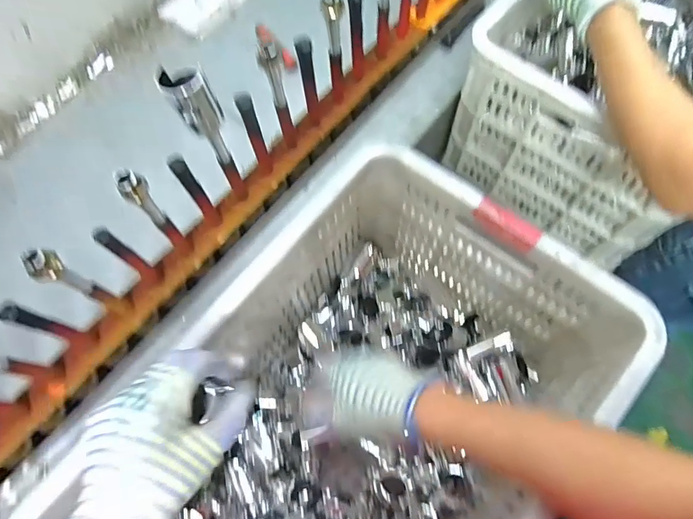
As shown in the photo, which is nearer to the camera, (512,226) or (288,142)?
(512,226)

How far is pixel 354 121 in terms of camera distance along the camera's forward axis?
692mm

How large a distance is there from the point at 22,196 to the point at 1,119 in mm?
147

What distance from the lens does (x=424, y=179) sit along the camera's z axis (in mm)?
495

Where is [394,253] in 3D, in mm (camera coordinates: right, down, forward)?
(75, -9, 687)

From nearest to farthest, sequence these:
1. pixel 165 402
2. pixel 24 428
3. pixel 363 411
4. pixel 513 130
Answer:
pixel 165 402
pixel 363 411
pixel 24 428
pixel 513 130

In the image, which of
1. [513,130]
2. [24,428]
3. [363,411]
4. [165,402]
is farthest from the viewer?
[513,130]

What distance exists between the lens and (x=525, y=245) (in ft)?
1.545

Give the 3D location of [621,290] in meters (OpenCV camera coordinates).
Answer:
(0.265, 0.030, 0.430)

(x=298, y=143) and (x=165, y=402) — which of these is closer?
(x=165, y=402)

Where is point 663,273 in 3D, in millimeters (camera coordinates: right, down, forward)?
(470, 21, 660)

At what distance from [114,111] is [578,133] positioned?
0.694 m

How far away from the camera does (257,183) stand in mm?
605

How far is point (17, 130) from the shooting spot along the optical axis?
69.6 centimetres

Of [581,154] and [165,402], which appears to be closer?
[165,402]

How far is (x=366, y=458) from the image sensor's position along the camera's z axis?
623 mm

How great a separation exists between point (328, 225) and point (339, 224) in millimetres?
32

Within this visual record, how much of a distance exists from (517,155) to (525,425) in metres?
0.433

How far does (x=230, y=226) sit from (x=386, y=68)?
0.337m

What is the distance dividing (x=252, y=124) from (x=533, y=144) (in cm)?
38.6

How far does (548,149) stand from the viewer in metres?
0.619

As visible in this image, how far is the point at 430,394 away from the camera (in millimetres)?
397

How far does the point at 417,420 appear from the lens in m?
0.395
